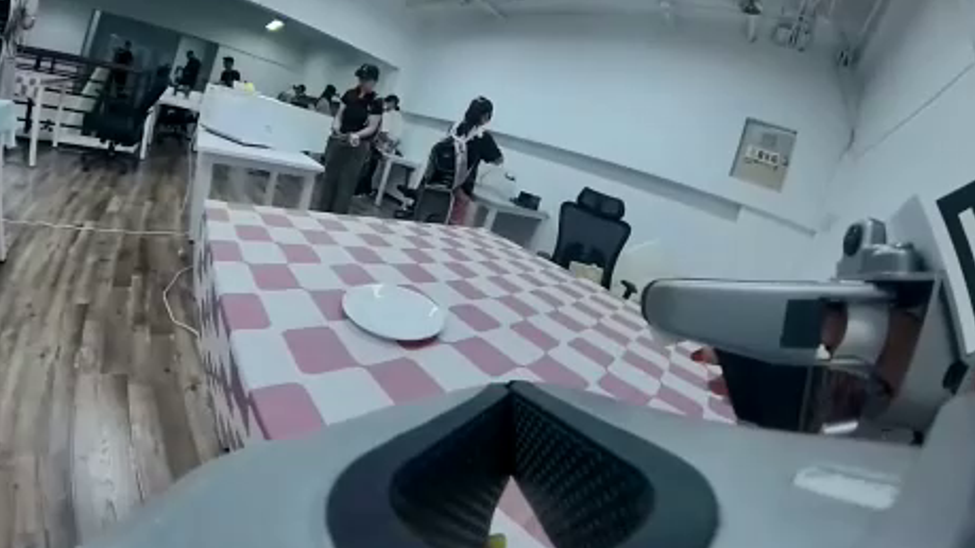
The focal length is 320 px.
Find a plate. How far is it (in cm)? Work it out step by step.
Position in the image: (389, 315)
Edge pixels: (342, 300), (443, 325)
Size in the image = √((443 - 342)² + (325 - 300)²) = 104 px
Actual size ≈ 15.2 cm
Distance from the camera = focal length × actual size / size in the image = 320 × 15.2 / 104 = 46.8 cm
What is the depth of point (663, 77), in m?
2.745
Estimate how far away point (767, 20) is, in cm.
200.3
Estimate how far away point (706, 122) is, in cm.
252.8
